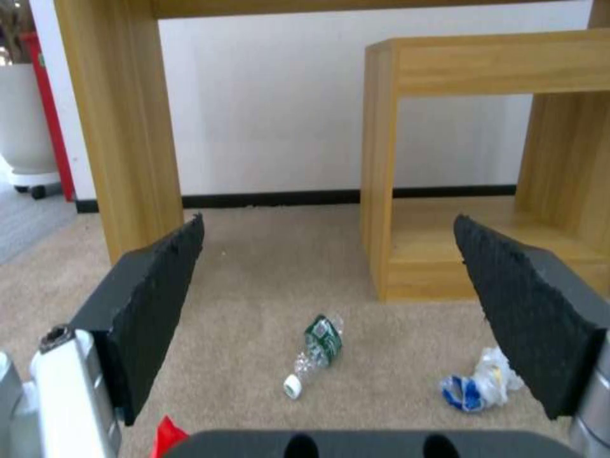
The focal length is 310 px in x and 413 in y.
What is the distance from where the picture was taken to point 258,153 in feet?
4.243

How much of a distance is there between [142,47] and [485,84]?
2.856 feet

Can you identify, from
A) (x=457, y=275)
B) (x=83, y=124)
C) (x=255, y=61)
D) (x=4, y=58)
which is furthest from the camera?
(x=4, y=58)

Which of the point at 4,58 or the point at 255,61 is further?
the point at 4,58

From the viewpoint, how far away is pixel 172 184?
1.012m

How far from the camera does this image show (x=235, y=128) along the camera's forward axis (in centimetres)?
127.0

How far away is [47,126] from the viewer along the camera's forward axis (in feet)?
4.548

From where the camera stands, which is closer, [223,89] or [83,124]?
[83,124]

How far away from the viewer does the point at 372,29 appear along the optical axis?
1.173 m

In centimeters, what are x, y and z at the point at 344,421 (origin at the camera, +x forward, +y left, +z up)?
(53.8, -6.7, -25.6)

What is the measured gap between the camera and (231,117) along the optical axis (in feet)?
4.130

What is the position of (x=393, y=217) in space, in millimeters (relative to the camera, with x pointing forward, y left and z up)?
(971, -279, 28)

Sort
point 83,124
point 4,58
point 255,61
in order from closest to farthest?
point 83,124 < point 255,61 < point 4,58

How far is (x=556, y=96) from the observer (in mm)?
892

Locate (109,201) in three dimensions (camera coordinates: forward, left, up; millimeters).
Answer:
(686, 446, 47)

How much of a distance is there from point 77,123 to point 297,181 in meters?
0.926

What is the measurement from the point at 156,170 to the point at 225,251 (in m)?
0.286

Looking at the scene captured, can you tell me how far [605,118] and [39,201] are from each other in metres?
2.187

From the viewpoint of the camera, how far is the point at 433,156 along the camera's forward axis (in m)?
1.275

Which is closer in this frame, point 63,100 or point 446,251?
point 446,251

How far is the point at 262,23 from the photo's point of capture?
1169 millimetres

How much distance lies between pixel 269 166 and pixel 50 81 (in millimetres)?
907

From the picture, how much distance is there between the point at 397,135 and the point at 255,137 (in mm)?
592
